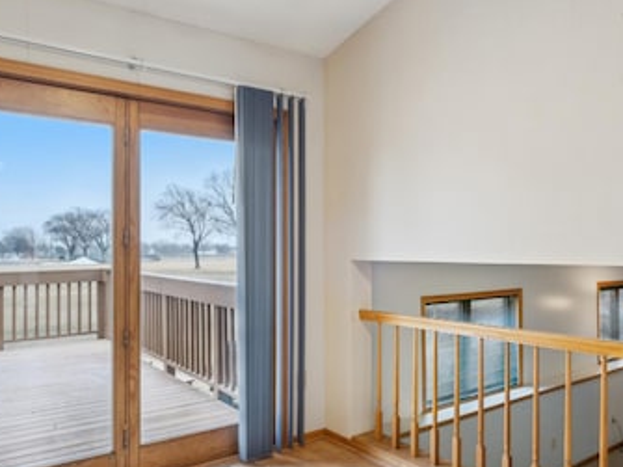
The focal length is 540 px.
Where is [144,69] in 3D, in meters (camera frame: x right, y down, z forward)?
(-0.90, -0.88, 3.07)

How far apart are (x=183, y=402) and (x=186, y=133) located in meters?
1.61

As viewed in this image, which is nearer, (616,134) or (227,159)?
(616,134)

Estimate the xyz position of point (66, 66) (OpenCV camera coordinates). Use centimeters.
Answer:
(-121, -83, 285)

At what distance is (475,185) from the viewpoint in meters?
2.68

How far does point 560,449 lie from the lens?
508 centimetres

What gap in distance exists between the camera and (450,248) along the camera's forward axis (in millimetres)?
2811

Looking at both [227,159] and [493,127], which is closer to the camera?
[493,127]

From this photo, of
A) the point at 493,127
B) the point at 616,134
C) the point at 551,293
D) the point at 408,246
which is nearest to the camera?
the point at 616,134

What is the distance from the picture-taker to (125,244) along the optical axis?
9.97 ft

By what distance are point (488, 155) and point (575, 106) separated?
1.59 feet

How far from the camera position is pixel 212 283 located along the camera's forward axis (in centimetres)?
336

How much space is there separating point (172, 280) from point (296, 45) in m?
1.69

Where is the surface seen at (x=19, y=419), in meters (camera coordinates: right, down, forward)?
(-1.44, 0.94, 2.77)

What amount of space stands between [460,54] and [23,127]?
2235 mm

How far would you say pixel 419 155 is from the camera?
9.95 feet

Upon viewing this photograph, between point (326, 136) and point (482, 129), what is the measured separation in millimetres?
1319

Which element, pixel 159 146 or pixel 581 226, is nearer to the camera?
pixel 581 226

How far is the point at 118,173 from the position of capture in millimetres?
3030

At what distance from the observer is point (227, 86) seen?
334cm

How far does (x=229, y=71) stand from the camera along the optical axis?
10.9ft

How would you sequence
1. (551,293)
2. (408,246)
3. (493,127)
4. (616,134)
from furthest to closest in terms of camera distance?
(551,293), (408,246), (493,127), (616,134)

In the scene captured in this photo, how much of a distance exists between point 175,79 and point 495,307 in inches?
129
